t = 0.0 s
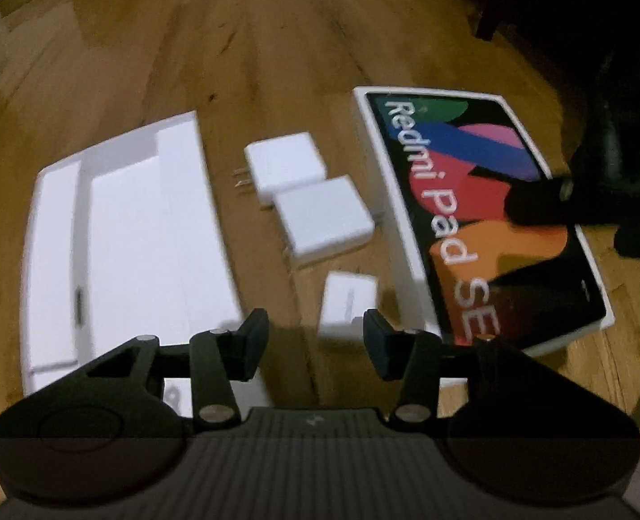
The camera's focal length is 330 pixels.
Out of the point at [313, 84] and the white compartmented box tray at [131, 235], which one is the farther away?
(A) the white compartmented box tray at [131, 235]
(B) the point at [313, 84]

B

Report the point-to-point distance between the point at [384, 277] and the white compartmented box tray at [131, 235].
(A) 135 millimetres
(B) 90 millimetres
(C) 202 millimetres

C

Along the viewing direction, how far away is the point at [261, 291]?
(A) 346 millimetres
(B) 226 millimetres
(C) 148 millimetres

B

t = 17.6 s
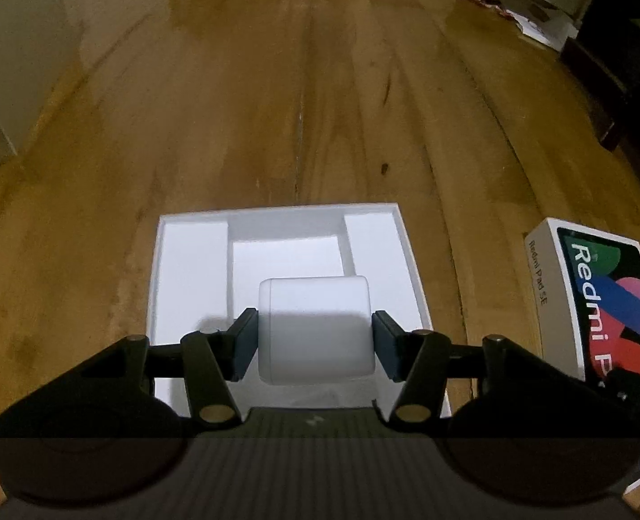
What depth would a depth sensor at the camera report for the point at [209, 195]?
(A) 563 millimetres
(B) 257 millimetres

B

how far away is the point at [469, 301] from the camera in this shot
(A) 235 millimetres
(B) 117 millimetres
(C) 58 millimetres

A

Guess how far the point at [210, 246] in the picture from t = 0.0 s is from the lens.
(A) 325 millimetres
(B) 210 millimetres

B

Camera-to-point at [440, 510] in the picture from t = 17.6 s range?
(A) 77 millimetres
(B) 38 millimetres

B

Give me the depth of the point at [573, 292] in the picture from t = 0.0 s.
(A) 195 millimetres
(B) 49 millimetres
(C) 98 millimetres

A

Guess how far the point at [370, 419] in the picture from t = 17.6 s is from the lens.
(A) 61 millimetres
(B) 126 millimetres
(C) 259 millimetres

A

